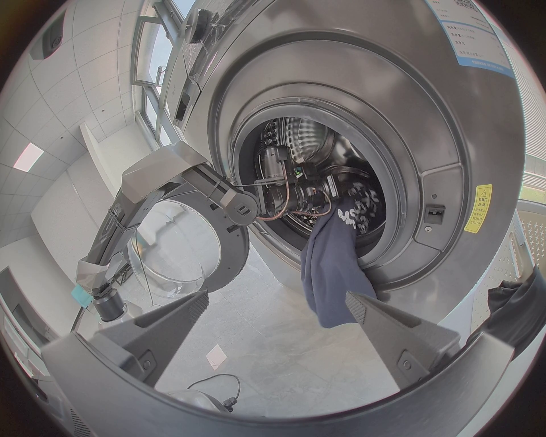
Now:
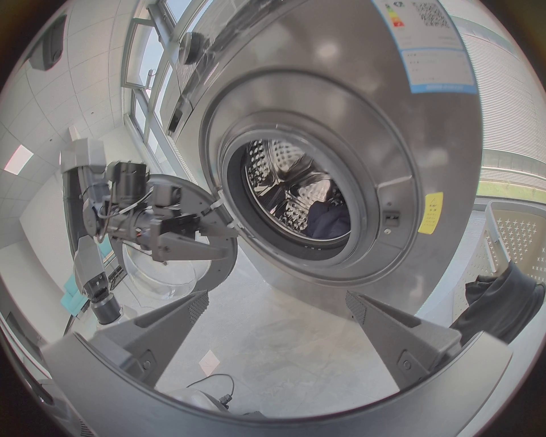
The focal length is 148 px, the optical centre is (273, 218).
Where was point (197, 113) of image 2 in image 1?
[206, 94]
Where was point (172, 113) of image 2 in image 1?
[178, 99]
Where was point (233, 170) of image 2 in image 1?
[245, 160]
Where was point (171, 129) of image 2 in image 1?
[179, 117]
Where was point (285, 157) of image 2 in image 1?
[301, 149]
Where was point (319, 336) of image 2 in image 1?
[333, 340]
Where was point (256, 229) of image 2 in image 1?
[270, 225]
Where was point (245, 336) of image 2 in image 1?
[254, 337]
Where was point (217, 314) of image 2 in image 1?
[226, 312]
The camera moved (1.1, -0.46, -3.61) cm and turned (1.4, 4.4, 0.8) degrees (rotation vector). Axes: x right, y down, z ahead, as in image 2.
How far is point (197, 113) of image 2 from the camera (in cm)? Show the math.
Same point in image 1: (206, 94)
Lens distortion: too large to triangulate
Depth by eye ≈ 22.6 cm
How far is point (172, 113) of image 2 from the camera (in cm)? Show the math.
Same point in image 1: (178, 99)
Lens distortion: too large to triangulate
Depth by eye ≈ 25.4 cm
